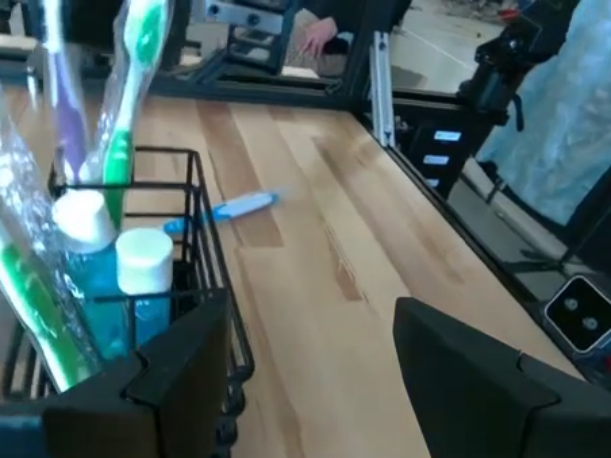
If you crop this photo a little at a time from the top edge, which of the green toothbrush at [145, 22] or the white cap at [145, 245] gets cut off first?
the green toothbrush
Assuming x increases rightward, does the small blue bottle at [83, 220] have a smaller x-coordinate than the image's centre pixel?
yes
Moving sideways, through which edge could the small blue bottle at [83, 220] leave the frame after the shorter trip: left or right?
left
